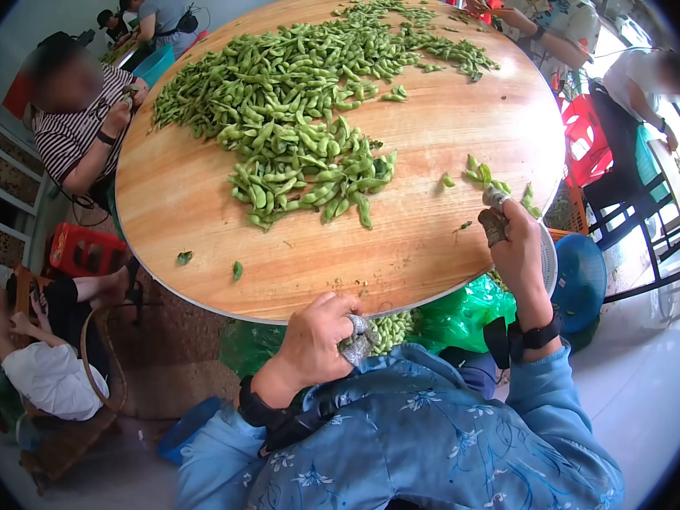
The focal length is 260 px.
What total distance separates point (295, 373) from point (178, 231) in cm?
31.7

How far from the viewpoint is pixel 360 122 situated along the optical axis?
0.394 m

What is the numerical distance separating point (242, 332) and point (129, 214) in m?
0.368

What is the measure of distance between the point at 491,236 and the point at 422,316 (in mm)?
304

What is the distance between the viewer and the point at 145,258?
385mm

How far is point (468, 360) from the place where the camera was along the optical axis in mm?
446

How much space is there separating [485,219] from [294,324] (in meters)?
0.246

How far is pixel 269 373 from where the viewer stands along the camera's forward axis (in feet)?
0.832

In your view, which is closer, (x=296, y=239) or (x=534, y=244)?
(x=534, y=244)

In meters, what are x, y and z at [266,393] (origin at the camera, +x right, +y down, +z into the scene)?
(-0.077, 0.149, 0.244)

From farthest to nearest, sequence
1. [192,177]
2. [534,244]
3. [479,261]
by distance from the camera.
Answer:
[192,177], [479,261], [534,244]

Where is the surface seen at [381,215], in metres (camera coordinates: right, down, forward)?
(0.055, -0.052, 0.344)

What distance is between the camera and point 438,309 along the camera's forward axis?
47.3 cm

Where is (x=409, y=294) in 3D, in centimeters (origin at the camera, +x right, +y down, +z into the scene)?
(8.6, 4.9, 31.3)

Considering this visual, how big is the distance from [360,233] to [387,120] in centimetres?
20.6

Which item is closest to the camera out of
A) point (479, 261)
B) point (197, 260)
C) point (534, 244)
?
point (534, 244)

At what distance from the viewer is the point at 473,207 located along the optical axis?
33.2 cm

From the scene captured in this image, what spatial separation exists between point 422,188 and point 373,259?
125 mm

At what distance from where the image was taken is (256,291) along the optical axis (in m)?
0.341

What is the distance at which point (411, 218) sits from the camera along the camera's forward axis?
337 mm

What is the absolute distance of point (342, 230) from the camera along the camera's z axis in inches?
13.68

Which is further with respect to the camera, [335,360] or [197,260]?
[197,260]
